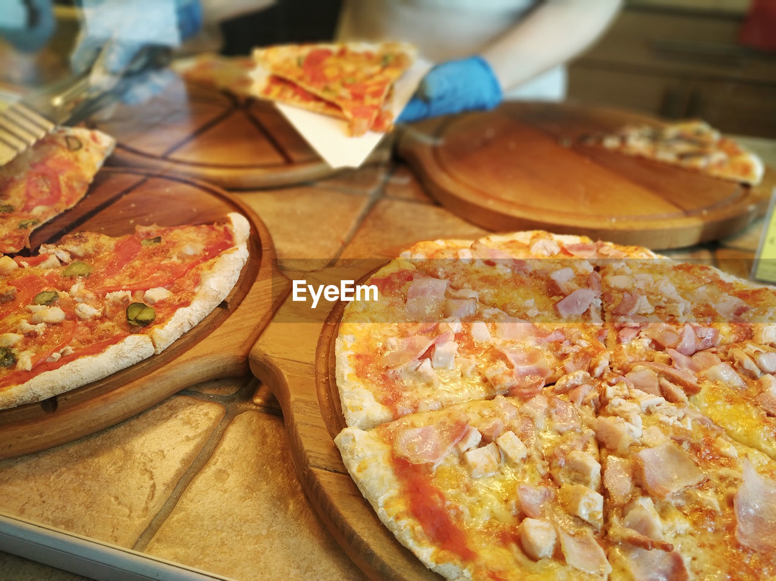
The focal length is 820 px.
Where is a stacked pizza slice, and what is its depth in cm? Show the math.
Position in the image: (336, 80)
Edge pixels: (260, 75), (392, 85)
Apparent size = √((392 − 260)² + (85 − 75)²) = 132 px
Real size ≈ 13.1 cm
Distance from the camera = focal length × real size ÷ apparent size = 820 × 13.1 ÷ 132 = 81.4 cm
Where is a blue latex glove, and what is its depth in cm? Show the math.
Position in the image: (454, 90)
Edge pixels: (399, 116), (495, 75)
Apparent size = √((495 − 399)² + (116 − 75)²) = 104 px
Real size ≈ 10.3 cm
Distance from the camera = focal length × real size ÷ apparent size = 820 × 10.3 ÷ 104 = 81.2 cm
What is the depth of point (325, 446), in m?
0.520
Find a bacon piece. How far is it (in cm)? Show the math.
Position in the image: (431, 440)
Edge pixels: (394, 453), (468, 426)
Apparent size = √((468 − 394)² + (453 − 426)²) = 79 px
Real size ≈ 4.8 cm
Distance from the camera = focal length × real size ÷ apparent size = 820 × 4.8 ÷ 79 = 49.8 cm
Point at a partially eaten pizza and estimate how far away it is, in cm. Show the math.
Position in the image: (686, 149)
Edge pixels: (587, 140), (764, 166)
Apparent size = √((764 − 587)² + (166 − 140)²) = 179 px
Real size ≈ 18.7 cm
Distance from the camera = focal length × real size ÷ apparent size = 820 × 18.7 ÷ 179 = 85.7 cm
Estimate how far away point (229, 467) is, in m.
0.531
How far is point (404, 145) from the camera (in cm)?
84.7
